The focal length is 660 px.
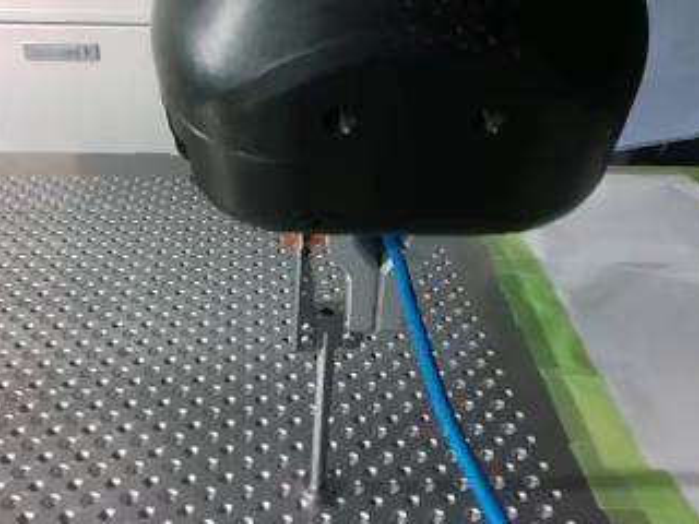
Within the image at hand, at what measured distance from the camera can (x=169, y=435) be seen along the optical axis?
0.38 meters

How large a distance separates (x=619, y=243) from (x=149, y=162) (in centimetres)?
47.4

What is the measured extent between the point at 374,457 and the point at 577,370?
0.17 m

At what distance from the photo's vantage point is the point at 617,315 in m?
0.53

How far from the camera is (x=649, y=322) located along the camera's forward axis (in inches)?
20.62

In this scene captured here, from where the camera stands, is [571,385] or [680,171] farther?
[680,171]

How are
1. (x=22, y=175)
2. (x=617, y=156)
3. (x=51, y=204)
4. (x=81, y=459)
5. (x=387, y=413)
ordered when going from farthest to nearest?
(x=617, y=156)
(x=22, y=175)
(x=51, y=204)
(x=387, y=413)
(x=81, y=459)

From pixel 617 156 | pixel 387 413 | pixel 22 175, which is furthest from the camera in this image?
pixel 617 156

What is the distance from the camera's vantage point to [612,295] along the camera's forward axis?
550mm

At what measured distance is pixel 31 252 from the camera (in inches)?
21.12

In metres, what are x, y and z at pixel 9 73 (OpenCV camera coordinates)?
(-0.557, -0.310, 1.084)

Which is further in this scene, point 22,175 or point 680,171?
point 680,171

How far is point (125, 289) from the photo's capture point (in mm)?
501

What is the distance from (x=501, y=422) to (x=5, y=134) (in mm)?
1046

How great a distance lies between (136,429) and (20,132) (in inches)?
36.61

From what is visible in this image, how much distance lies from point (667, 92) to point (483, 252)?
41.0 cm

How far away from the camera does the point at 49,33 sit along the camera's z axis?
1063 mm

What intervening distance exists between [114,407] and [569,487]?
10.52 inches

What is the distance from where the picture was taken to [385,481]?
1.194ft

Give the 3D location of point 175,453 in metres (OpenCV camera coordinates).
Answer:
(-0.098, 0.108, 0.369)

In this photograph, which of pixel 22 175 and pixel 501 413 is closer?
pixel 501 413

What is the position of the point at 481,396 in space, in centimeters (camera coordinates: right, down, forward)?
(8.5, 8.7, 43.0)

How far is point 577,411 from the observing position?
423 mm
